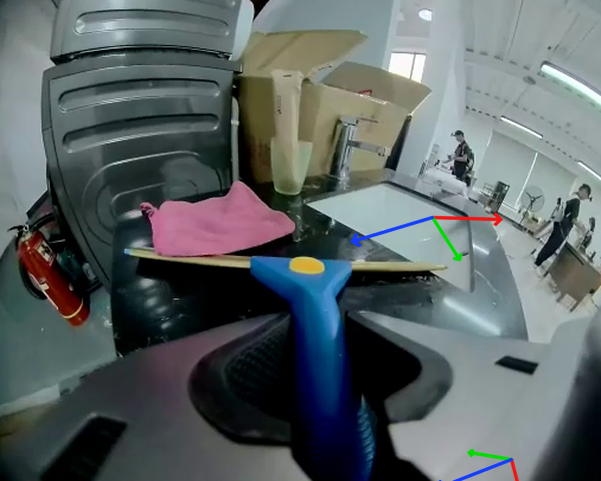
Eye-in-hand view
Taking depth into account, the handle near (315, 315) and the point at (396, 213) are 32.4 centimetres apart.
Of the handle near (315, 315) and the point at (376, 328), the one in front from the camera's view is the point at (376, 328).
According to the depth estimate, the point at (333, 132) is 41.8 centimetres from the camera.
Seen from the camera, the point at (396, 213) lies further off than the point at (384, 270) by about 16.6 centimetres.
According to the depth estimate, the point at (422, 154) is 130.4 centimetres from the camera.
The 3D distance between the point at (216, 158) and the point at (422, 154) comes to 167.7 centimetres.
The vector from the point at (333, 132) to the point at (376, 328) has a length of 47.9 centimetres.
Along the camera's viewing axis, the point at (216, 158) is 49.1 centimetres out.
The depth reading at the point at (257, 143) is 51.7 centimetres.
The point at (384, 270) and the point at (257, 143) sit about 53.2 centimetres from each other.
